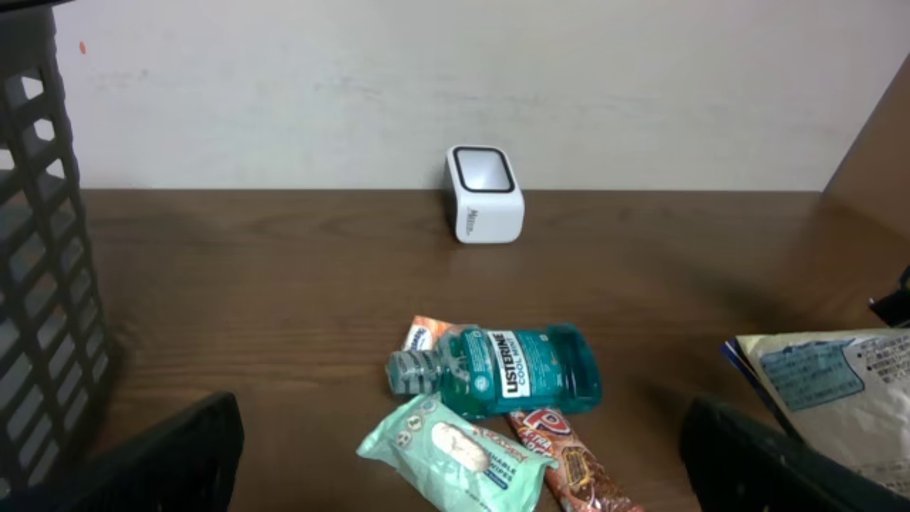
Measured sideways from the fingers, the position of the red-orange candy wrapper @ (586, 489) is 4 inches right.
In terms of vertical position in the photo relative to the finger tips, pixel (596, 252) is further up.
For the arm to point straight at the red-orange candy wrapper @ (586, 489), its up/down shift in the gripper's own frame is 9 inches down.
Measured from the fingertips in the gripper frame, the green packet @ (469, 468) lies 0 inches right, 8 inches down and 6 inches forward.
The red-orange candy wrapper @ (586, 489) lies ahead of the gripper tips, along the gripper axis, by 6 inches.
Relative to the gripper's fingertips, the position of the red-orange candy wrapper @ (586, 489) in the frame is lower.
